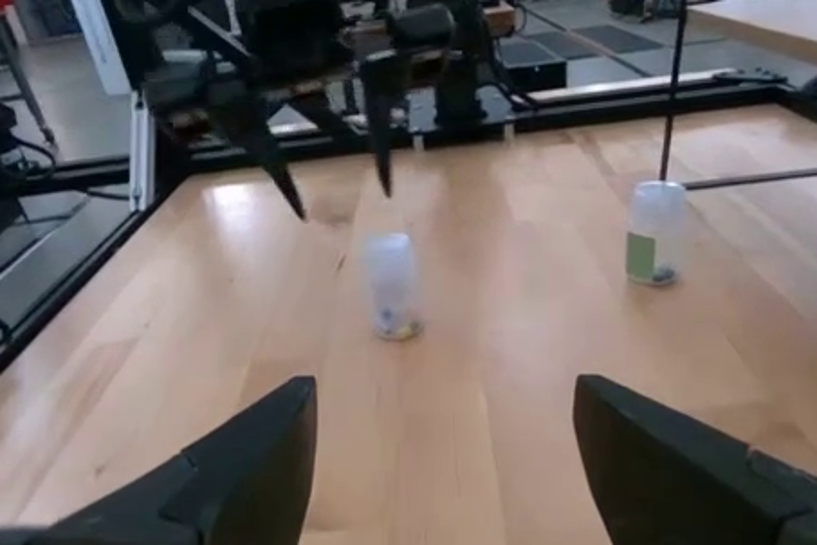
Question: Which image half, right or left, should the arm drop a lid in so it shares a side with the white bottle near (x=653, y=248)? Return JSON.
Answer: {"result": "right"}

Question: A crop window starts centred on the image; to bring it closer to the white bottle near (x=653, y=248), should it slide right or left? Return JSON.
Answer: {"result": "right"}

